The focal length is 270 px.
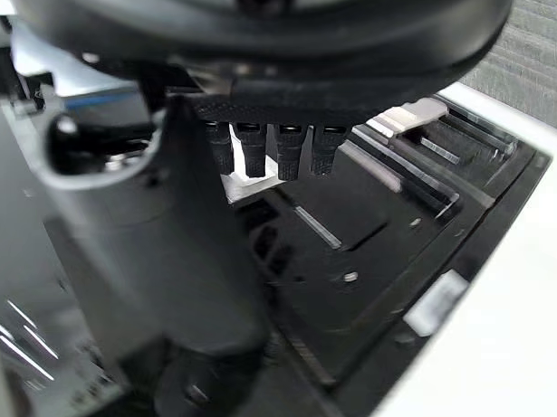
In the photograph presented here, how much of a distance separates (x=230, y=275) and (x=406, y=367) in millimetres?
124

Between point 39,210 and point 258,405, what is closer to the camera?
point 258,405

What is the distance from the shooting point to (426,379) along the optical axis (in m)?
0.128

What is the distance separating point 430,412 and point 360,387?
3.1 centimetres

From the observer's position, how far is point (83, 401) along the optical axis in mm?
123

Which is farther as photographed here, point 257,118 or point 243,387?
point 243,387

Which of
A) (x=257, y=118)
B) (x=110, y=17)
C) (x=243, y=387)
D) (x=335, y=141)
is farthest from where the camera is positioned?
(x=335, y=141)

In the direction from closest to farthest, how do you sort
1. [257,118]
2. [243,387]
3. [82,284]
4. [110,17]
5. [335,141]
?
[110,17] < [257,118] < [243,387] < [335,141] < [82,284]

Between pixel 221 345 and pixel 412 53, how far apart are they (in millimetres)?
81

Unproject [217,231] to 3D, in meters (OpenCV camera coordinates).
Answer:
(-0.013, 0.005, 0.060)

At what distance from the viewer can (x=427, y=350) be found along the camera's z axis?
14.0 centimetres

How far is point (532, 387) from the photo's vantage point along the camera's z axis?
129 mm

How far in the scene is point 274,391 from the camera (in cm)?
12.8

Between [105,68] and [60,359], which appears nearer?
[105,68]

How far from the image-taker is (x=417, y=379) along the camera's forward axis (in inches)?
5.27

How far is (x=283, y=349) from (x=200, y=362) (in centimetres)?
6.2

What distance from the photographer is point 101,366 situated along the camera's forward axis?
0.435 feet

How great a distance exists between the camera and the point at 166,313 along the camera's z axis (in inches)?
2.60

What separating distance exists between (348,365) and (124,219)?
5.25 inches

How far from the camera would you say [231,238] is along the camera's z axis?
0.212 feet

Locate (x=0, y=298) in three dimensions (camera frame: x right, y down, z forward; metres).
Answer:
(-0.123, 0.040, 0.118)

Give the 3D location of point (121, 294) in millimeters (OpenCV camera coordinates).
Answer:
(-36, 20, 63)

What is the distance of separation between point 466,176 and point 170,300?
0.313 m
